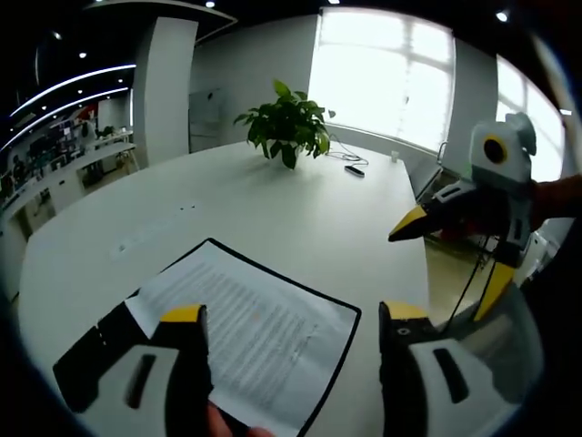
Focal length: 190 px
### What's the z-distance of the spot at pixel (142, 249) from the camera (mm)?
307 millimeters.

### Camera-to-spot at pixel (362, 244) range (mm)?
407 millimeters.

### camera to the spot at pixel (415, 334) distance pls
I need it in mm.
60 millimeters.

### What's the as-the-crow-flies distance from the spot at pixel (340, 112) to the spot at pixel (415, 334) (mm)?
2439 millimeters.

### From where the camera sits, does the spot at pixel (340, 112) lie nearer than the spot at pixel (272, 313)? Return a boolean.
False

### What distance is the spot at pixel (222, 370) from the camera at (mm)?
158 millimeters.

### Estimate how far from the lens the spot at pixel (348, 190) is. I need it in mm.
672 millimeters.

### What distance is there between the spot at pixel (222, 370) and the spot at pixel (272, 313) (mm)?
106 millimeters.

